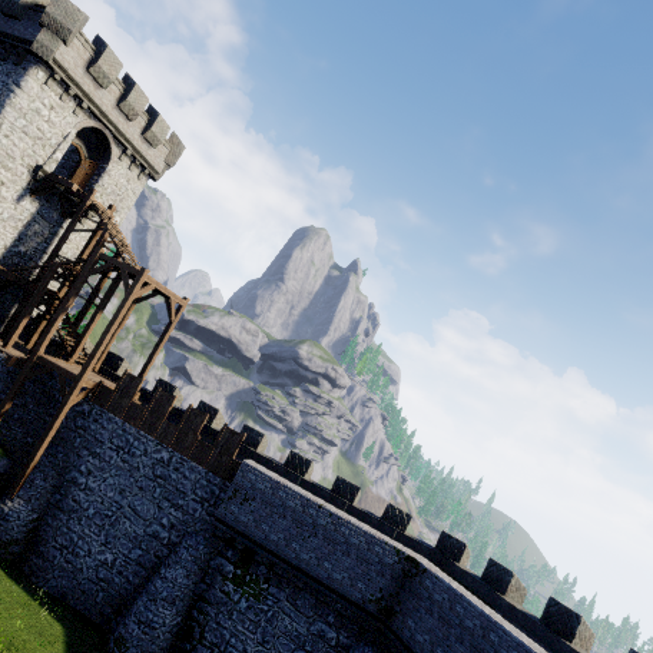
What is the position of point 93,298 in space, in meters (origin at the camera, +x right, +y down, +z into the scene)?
(-13.54, -1.43, 27.65)

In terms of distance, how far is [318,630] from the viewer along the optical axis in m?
17.3

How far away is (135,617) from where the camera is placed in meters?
17.7

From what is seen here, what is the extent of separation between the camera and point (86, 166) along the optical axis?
1218 inches

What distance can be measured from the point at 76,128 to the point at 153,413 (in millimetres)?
17994

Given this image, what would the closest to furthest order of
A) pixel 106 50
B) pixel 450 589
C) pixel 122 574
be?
pixel 450 589 → pixel 122 574 → pixel 106 50

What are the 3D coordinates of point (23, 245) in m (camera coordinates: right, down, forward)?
(-17.61, -4.51, 28.06)

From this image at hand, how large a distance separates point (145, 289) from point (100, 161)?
12978mm

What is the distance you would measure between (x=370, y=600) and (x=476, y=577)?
5.21 meters

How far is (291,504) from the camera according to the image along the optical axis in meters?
18.6

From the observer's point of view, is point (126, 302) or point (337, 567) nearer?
point (337, 567)

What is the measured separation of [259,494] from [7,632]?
9.58 meters

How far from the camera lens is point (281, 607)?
1786 cm

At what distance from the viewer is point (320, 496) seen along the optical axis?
22.4 m

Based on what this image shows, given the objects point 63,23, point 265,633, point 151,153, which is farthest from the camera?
point 151,153

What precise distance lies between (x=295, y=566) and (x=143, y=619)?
6.28m

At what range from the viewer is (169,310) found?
26.6m

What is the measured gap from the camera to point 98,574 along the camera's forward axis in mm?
19961

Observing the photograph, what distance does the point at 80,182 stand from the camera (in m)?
30.8

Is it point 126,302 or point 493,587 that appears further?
point 126,302

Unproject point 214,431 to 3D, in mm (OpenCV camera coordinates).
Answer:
(-6003, 5814, 24554)

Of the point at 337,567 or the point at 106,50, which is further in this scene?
the point at 106,50

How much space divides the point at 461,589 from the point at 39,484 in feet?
62.4
